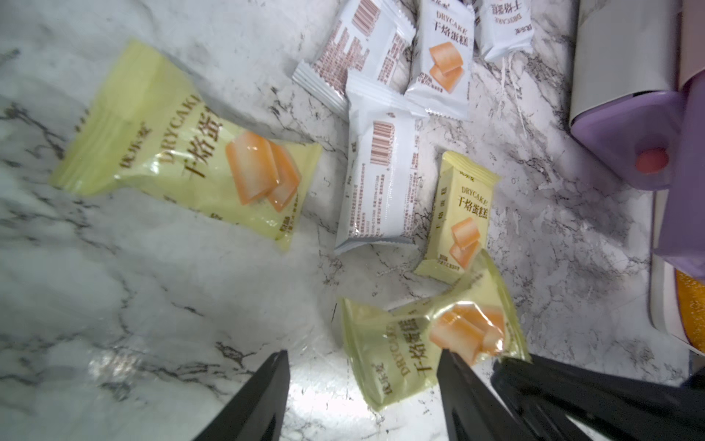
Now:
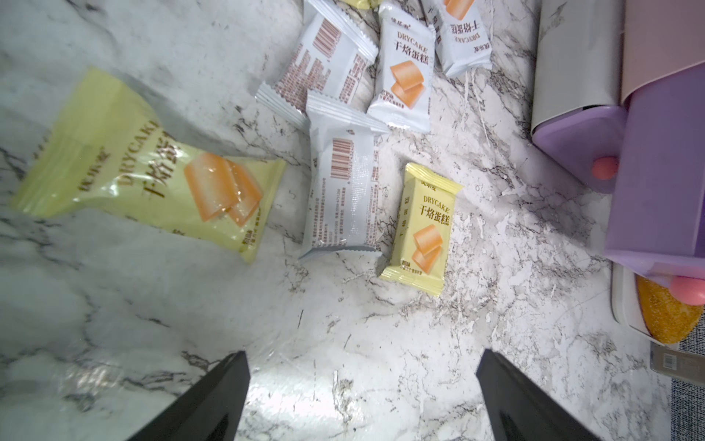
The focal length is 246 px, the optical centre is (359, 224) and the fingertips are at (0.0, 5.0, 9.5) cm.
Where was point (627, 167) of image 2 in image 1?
[687, 157]
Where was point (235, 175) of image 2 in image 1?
[275, 157]
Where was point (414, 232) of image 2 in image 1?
[451, 225]
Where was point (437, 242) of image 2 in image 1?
[475, 236]
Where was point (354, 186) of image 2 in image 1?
[393, 173]
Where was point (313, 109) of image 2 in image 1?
[353, 90]
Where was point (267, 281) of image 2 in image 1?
[301, 272]
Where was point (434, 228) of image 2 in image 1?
[472, 221]
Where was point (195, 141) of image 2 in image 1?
[233, 121]
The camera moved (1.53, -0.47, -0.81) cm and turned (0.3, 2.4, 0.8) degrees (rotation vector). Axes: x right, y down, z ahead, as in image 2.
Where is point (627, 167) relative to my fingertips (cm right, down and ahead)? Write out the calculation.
In image 1: (687, 157)
Lens distortion: small
Without the rotation = (687, 157) rotated by (-0.3, -2.4, -0.8) degrees = (659, 158)
Parallax in x = 659 - 627 = 32 px
Pixels from centre = 659 - 359 = 300 px
Depth = (focal length * move right - pixels from centre * move ahead) / parallax = (246 * 1.53 - 300 * (-0.81)) / 32 = (376.38 - (-243)) / 32 = 619.38 / 32 = 19.4 cm
Right of the camera ~ 21.1 cm
Down from the camera ~ -4.3 cm
From the fingertips = (right, down, depth) - fingertips = (21.1, -4.3, 19.4) - (0.0, 5.0, 9.5) = (21.1, -9.3, 9.9) cm
Is that point where the fingertips would close? no
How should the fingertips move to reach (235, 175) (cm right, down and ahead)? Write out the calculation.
In image 1: (275, 157)
Lens distortion: small
Without the rotation = (275, 157) rotated by (-0.3, -2.4, -0.8) degrees = (263, 159)
Parallax in x = 263 - 235 = 28 px
Pixels from centre = 263 - 359 = -96 px
Depth = (focal length * move right - pixels from centre * move ahead) / parallax = (246 * 1.53 - (-96) * (-0.81)) / 28 = (376.38 - 77.76) / 28 = 298.62 / 28 = 10.7 cm
Right of the camera = (x - centre x) * depth / focal length = (235 - 359) * 10.7 / 246 = -5.4 cm
Down from the camera = (y - centre y) * depth / focal length = (175 - 224) * 10.7 / 246 = -2.1 cm
From the fingertips = (right, down, depth) - fingertips = (-5.4, -2.1, 10.7) - (0.0, 5.0, 9.5) = (-5.4, -7.1, 1.2) cm
Is that point where the fingertips would close? no
